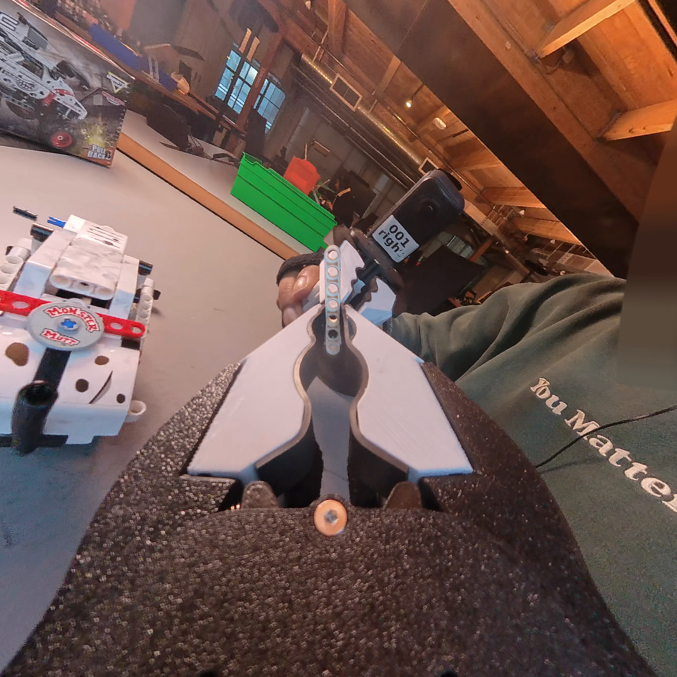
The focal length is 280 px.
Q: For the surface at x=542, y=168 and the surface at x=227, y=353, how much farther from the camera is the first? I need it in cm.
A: 331.8 cm.
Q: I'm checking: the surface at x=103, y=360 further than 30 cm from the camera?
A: Nope.
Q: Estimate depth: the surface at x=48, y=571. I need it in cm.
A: 12.0 cm.
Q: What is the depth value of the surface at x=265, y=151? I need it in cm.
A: 490.8 cm.
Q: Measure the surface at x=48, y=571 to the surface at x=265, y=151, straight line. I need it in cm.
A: 594.5 cm.
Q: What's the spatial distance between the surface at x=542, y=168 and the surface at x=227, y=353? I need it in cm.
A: 480.8 cm.
